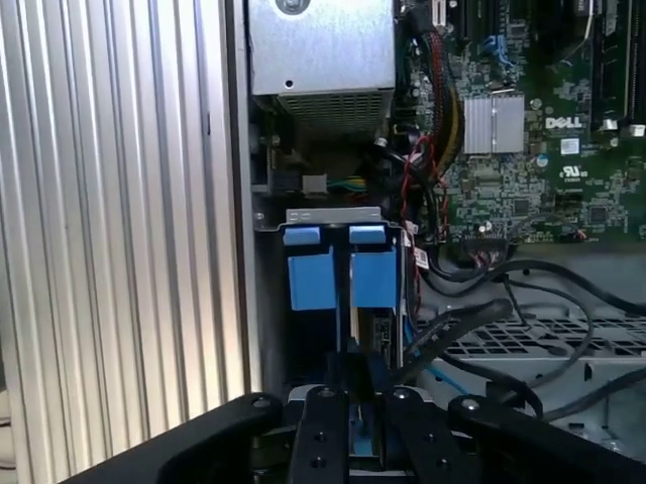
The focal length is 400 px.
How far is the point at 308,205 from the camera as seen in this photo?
23.8 cm

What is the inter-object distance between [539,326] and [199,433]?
0.937ft

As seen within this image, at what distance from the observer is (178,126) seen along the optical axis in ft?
1.13

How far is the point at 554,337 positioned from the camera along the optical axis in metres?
0.28

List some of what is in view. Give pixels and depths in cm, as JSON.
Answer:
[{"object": "disk", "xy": [313, 277], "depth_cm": 19.0}]

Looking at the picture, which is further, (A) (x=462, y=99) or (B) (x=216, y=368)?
(B) (x=216, y=368)

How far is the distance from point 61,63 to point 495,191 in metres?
0.38

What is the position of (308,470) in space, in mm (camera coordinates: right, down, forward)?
(-3, 41, 73)

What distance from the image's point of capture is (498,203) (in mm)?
312

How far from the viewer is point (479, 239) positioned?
0.31 m

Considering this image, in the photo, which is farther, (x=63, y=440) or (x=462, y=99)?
(x=63, y=440)

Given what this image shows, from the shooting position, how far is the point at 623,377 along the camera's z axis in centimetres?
22.0

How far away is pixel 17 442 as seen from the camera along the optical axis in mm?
376

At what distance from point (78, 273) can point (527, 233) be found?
389 mm

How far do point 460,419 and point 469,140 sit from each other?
0.843ft

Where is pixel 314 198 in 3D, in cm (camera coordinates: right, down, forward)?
(-0.5, -3.0, 24.6)

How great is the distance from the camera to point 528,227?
312 millimetres

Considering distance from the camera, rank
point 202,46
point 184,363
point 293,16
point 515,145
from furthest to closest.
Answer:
point 184,363 → point 202,46 → point 515,145 → point 293,16
